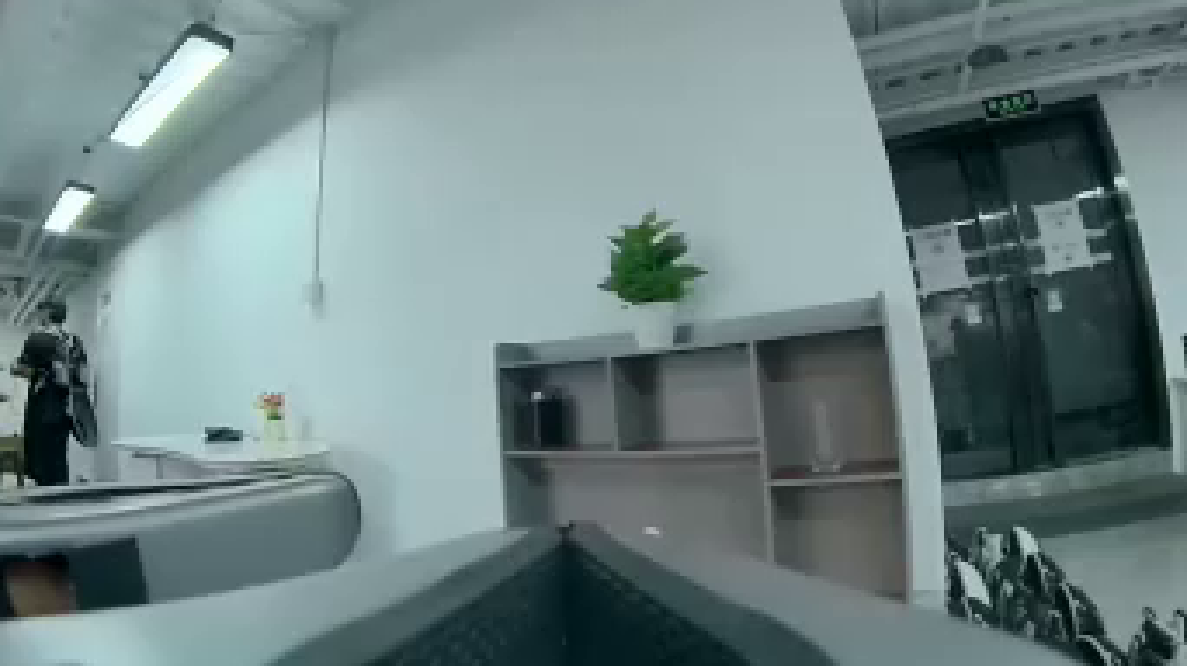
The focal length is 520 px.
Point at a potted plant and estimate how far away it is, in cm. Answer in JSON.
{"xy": [647, 268], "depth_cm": 107.6}
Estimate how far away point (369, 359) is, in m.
1.679
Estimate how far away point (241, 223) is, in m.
2.318
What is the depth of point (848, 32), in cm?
107.5
